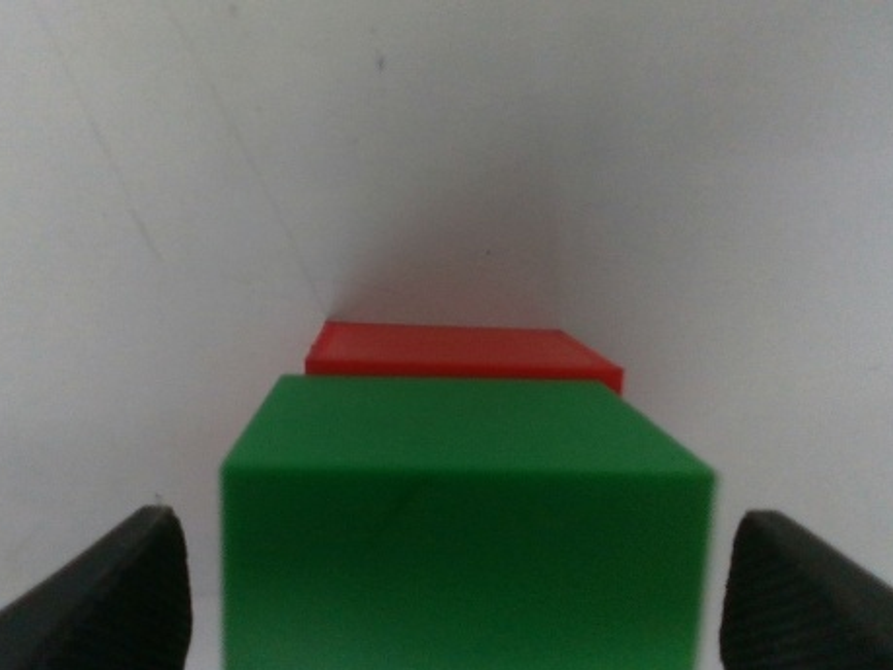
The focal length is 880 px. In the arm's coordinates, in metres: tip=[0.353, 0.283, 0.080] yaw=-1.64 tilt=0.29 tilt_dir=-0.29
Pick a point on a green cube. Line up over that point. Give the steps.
Green cube: at (467, 517)
Where the gripper would land: (446, 592)
Error right in the image: about -0.001 m
Error up in the image: about 0.020 m
Image right, in the arm's axes = (cos(yaw), sin(yaw)) = (cos(-1.64), sin(-1.64)) = (-0.069, -0.998)
Image up, in the arm's axes = (-sin(yaw), cos(yaw)) = (0.998, -0.069)
Move = error right * image right + error up * image up = -0.001 * (-0.069, -0.998) + 0.020 * (0.998, -0.069) = (0.020, 0.000) m
Goal = tip + move = (0.353, 0.283) + (0.020, 0.000) = (0.373, 0.283) m
Length of the move = sqrt(0.020^2 + 0.000^2) = 0.02000 m
Lined up to begin with (within 0.02 m)? 0.02000 >= 0.02, so no
